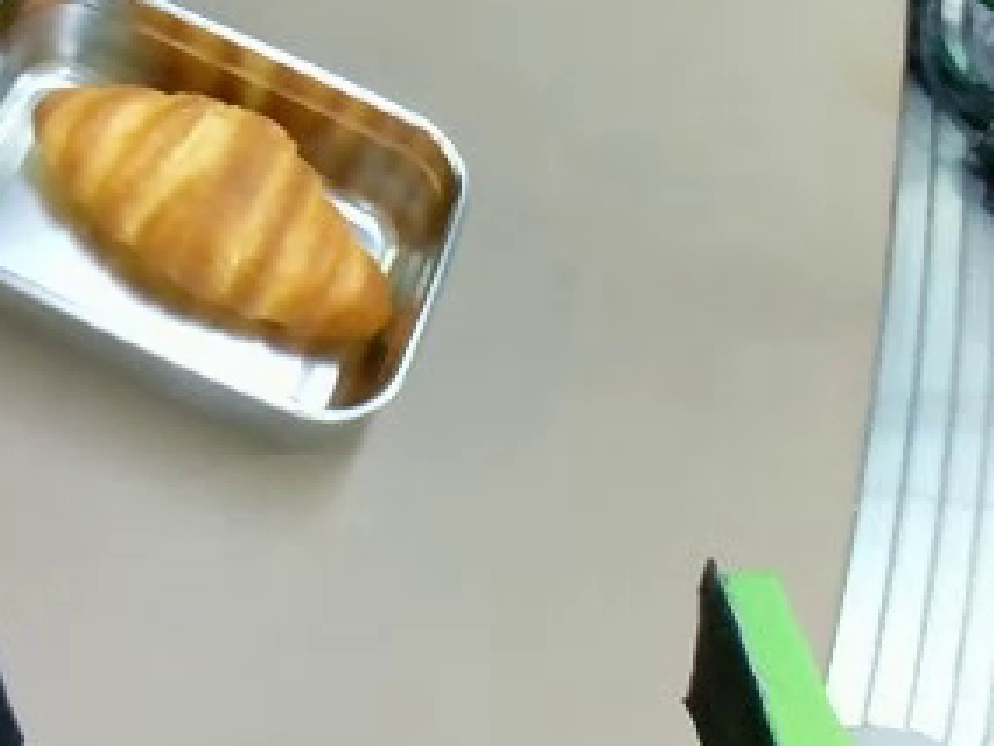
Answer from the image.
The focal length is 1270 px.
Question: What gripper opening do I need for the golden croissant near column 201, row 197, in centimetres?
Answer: Probably around 7.3 cm.

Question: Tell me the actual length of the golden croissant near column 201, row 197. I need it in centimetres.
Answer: 12.9 cm or so.

